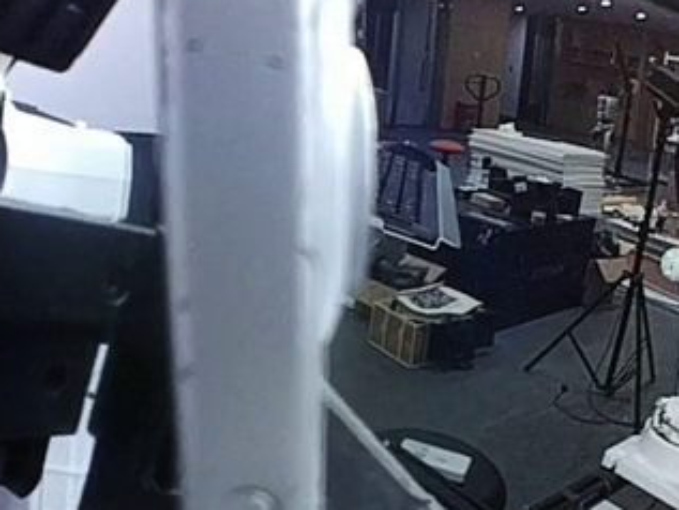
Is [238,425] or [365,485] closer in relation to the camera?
[238,425]

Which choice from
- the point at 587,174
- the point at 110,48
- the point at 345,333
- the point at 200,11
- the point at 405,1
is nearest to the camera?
the point at 200,11

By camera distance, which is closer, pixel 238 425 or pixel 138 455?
pixel 238 425

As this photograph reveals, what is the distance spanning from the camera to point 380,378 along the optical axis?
3.067 m

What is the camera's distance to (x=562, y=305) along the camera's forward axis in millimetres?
3941

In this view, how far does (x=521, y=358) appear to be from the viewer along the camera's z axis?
11.249 feet

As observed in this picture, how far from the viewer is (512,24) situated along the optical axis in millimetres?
5053

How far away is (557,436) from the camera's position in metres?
2.727

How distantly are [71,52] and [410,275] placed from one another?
358.3 cm

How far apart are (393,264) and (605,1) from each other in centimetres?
288.1

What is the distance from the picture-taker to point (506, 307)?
3660mm

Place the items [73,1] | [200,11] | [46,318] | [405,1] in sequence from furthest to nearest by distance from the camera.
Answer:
1. [405,1]
2. [46,318]
3. [73,1]
4. [200,11]

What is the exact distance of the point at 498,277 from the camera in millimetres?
3578

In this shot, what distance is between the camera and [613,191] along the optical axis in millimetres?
4786

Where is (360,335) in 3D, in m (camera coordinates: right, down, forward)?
(0.103, 0.380, 3.488)

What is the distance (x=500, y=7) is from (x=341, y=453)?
17.594 ft

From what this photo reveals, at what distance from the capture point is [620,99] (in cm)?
516.4

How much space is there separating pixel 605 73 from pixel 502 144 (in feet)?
3.808

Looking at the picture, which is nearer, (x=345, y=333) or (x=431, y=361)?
(x=431, y=361)

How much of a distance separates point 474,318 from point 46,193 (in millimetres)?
3086

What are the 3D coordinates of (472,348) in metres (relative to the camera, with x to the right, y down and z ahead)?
(0.612, 0.417, 3.321)

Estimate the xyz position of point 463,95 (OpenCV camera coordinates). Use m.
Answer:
(0.901, -1.143, 5.170)

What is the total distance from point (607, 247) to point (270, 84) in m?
4.288
